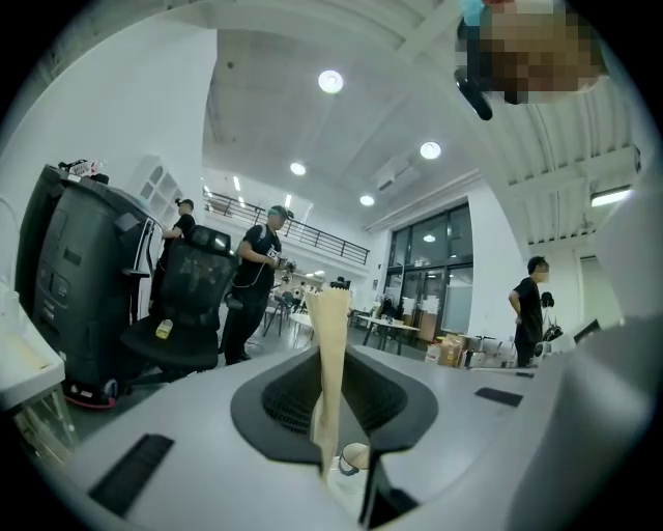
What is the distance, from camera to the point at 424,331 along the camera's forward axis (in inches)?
157.53

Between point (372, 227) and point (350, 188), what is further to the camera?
point (372, 227)

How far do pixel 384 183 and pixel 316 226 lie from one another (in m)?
3.54

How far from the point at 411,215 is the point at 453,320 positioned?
12.631 ft

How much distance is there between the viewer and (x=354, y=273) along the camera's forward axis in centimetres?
689.4

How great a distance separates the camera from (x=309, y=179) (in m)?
6.10

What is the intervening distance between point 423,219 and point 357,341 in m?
4.76

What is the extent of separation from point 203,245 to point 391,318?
2231 millimetres

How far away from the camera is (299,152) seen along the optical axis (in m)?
4.96

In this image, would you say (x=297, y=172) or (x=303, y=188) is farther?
(x=303, y=188)

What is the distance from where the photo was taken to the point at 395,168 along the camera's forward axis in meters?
4.31

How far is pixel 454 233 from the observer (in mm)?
3960

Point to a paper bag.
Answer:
(332, 354)

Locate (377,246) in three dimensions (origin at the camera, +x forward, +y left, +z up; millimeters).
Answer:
(6873, -2119, 947)

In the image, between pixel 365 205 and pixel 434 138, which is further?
pixel 365 205

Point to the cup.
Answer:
(354, 457)

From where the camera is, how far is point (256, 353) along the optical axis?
1.71 meters

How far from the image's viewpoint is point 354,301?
22.719 ft

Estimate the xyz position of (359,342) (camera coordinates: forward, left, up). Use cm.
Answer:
(376.0, -75.2, -194.8)
